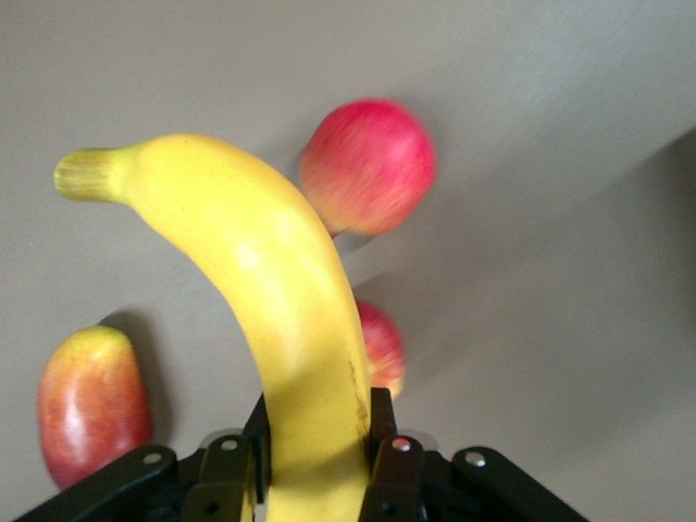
Compute the norm of the vector from the spot at x=642, y=306 to the banana at x=266, y=295. In mm, please.
Around 293 millimetres.
What's the distance between the spot at x=555, y=183 and the spot at x=270, y=50? In mm, please.
About 210 millimetres.
Could you estimate how far the banana at x=266, y=295 is from the camera? In mm, please.
115 millimetres, roughly.
From this vantage point, how far off is the spot at x=582, y=481? In mm, please.
That's 317 millimetres.
Quick one: depth of the spot at x=176, y=145? In mm, please.
I'd say 120 millimetres.
Estimate the real-world distance between the spot at x=176, y=145 and the spot at x=582, y=481. In mm, please.
359 millimetres or so.
